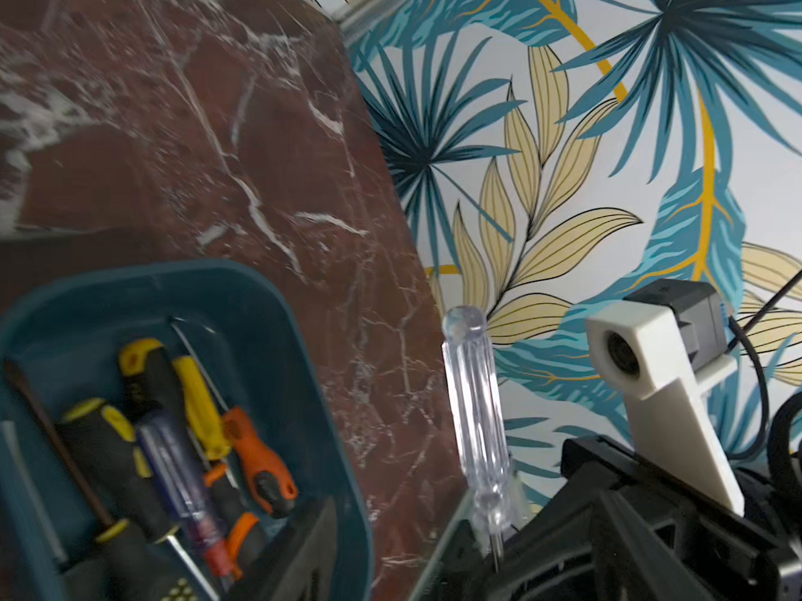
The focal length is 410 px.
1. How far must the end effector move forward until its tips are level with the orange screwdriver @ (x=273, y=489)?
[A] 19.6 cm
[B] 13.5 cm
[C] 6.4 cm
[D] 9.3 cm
[B]
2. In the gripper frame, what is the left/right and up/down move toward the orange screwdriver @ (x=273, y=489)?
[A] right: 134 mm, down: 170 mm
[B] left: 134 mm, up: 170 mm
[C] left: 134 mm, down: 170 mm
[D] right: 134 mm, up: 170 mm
[C]
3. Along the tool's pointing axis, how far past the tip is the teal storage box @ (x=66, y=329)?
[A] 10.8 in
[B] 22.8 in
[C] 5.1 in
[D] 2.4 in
[C]
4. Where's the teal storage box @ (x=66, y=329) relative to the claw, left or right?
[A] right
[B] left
[B]
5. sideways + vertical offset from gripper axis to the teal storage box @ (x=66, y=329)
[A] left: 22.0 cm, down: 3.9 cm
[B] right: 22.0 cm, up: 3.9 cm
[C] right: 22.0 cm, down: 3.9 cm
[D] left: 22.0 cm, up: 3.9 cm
[A]
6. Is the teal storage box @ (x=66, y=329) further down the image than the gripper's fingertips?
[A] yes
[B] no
[B]
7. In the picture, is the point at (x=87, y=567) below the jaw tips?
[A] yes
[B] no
[A]
